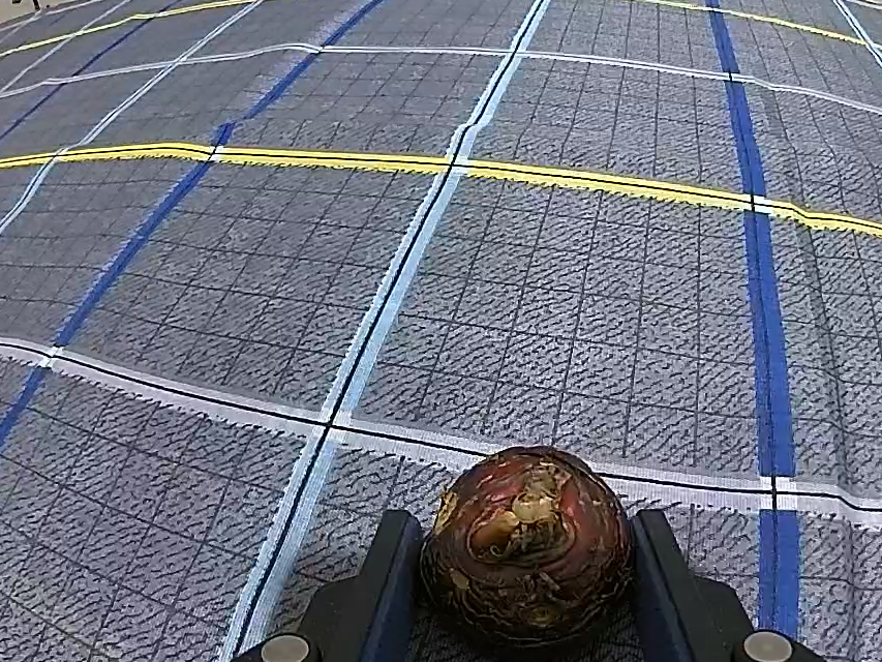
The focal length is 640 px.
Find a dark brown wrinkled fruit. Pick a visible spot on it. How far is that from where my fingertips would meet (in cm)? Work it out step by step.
Where the fingertips would meet: at (517, 539), depth: about 12.9 cm
Dark brown wrinkled fruit: at (525, 559), depth: about 10.0 cm
Forward = object depth - fingertip depth = 10.0 - 12.9 = -2.9 cm
Right of the fingertips: about 0.1 cm
Down from the fingertips: about -0.5 cm
Distance = sqrt(forward^2 + right^2 + down^2) = sqrt((-2.9)^2 + 0.1^2 + (-0.5)^2) = 2.9 cm
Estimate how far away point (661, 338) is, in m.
0.16
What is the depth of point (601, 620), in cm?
10.5
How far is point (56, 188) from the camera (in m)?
0.23
